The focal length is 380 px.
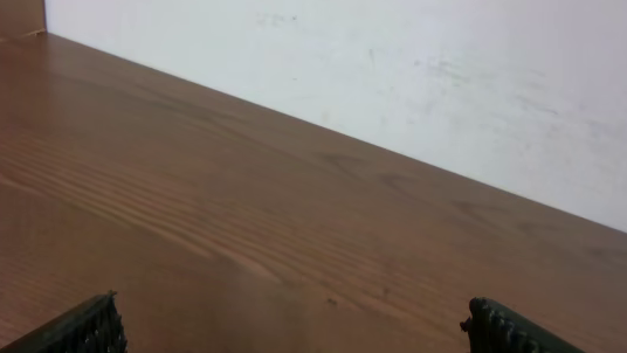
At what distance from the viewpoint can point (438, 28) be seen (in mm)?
526

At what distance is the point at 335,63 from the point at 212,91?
0.20 meters

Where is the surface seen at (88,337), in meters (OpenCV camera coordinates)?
(-0.047, 0.033, 0.076)

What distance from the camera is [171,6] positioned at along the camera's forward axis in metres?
0.56

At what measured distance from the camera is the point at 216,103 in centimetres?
58.3

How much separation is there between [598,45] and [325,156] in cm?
38.9

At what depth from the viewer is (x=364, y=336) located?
0.30 metres

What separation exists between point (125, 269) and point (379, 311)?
212 mm

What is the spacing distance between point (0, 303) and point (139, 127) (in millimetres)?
266

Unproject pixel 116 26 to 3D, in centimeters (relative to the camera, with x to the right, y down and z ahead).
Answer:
(-31.1, -23.7, 59.2)

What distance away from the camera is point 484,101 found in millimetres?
564

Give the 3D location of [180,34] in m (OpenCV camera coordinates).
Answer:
(-0.205, -0.219, 0.583)

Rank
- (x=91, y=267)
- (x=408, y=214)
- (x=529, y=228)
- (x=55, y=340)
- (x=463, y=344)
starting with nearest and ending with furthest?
(x=55, y=340) → (x=91, y=267) → (x=463, y=344) → (x=408, y=214) → (x=529, y=228)

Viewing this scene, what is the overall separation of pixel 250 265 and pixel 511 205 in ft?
1.44

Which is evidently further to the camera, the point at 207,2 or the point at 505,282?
the point at 207,2

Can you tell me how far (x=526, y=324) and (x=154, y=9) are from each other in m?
0.64

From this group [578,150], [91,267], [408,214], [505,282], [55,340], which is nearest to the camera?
[55,340]

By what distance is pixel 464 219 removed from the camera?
503 mm

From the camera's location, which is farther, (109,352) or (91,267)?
(91,267)

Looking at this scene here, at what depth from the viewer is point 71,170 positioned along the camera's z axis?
1.201 ft

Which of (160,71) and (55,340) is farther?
(160,71)

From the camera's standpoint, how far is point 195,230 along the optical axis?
0.35 m

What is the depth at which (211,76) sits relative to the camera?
60.8 centimetres
